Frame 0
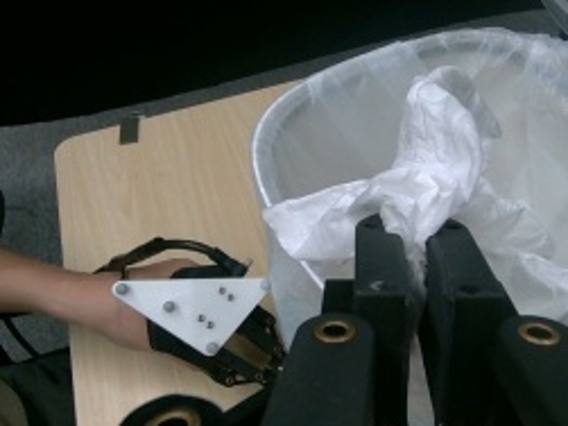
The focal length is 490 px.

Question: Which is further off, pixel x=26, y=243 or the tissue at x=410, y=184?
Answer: Pixel x=26, y=243

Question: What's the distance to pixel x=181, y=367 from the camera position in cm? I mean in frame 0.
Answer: 43.9 cm

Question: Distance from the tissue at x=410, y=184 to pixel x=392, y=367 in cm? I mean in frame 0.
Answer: 5.3 cm

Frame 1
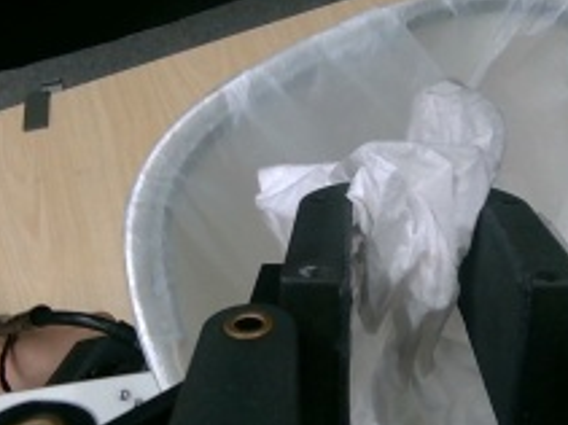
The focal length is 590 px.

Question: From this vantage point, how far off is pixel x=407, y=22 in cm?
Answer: 21.6 cm

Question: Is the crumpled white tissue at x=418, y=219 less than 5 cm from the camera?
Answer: Nope

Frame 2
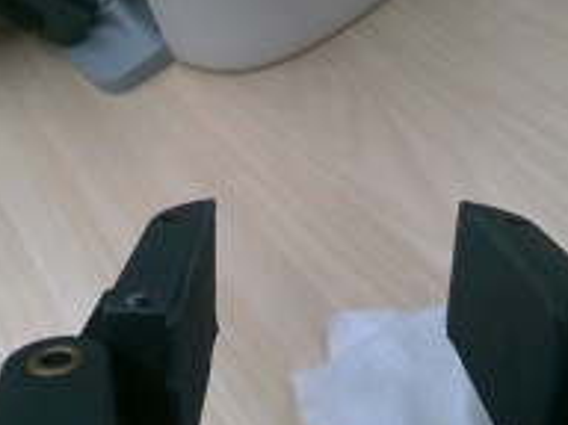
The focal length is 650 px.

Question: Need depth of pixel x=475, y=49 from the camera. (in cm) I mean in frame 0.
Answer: 29.7 cm

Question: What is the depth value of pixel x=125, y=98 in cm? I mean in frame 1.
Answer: 54.2 cm

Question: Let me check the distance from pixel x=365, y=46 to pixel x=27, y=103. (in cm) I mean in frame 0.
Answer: 92.0 cm

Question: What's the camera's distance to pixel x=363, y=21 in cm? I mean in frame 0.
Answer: 140.4 cm

